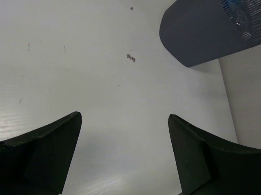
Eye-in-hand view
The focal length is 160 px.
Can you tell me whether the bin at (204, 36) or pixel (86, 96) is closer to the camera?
pixel (86, 96)

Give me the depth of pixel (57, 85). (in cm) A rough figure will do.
30 cm

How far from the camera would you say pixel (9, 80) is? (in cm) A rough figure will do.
26 cm

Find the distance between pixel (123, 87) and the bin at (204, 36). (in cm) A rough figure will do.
27 cm

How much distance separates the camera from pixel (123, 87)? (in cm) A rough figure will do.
40 cm

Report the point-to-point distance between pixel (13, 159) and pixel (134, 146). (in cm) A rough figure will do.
33 cm

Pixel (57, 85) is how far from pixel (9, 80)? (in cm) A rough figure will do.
7 cm

